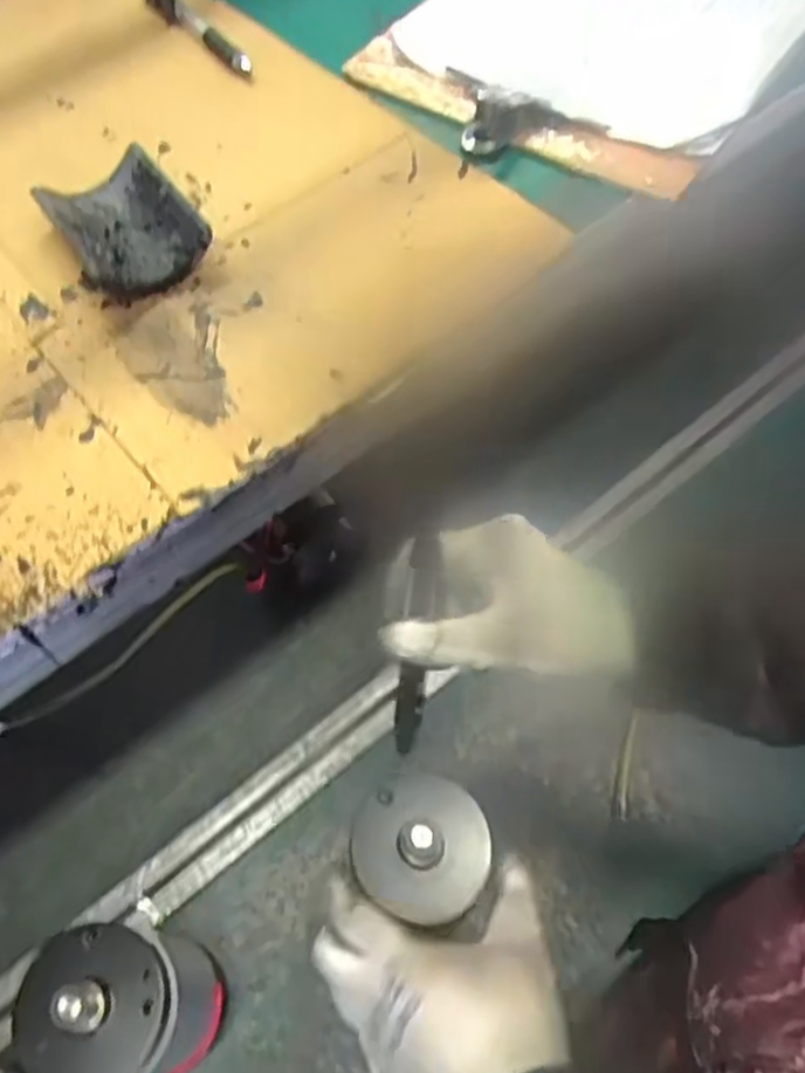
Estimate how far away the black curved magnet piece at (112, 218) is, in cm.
46.3
